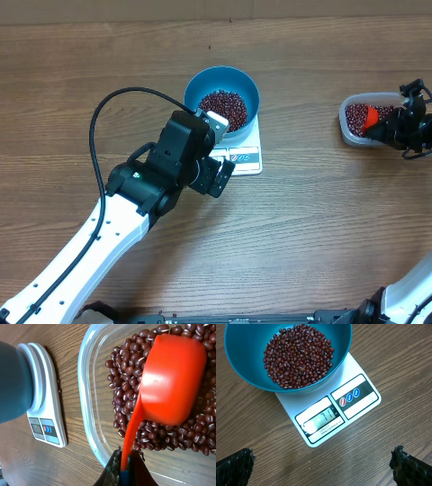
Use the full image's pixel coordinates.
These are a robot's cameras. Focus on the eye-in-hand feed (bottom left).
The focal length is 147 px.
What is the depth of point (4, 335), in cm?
48.1
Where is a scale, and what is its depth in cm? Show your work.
Pixel: (45, 414)
Opposite edges: (32, 343), (49, 444)
Span in the image = sqrt((49 - 32)^2 + (444 - 343)^2) = 102 px
Physical span ≈ 21.2 cm
Depth = focal length * physical span / span in the image = 147 * 21.2 / 102 = 30.6 cm
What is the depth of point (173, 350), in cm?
8.8
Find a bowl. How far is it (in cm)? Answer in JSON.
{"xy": [5, 382], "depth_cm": 22.8}
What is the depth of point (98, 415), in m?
0.227
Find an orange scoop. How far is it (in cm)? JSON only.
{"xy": [173, 377], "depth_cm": 8.4}
